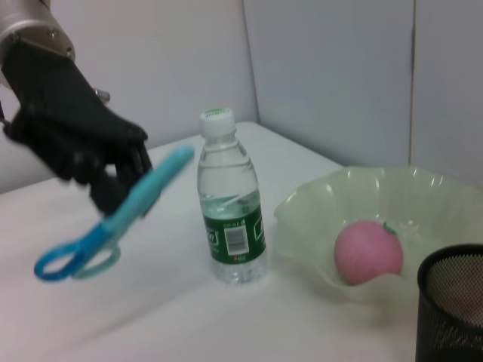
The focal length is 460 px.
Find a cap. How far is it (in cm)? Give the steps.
Position in the image: (216, 121)
Edge pixels: (201, 124), (234, 120)
Apparent span = √((234 − 201)² + (124 − 120)²) = 33 px
True span ≈ 2.9 cm
Distance from the camera = focal length × true span ÷ apparent span = 460 × 2.9 ÷ 33 = 40.4 cm
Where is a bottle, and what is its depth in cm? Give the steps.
Position in the image: (229, 194)
Edge pixels: (218, 108), (240, 283)
Apparent span = √((240 − 218)² + (283 − 108)²) = 176 px
True span ≈ 18.1 cm
Distance from the camera = focal length × true span ÷ apparent span = 460 × 18.1 ÷ 176 = 47.3 cm
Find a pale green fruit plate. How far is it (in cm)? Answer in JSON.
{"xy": [433, 211], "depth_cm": 50.3}
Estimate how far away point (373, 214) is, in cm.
53.8
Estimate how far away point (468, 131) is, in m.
0.494
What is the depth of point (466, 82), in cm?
47.8
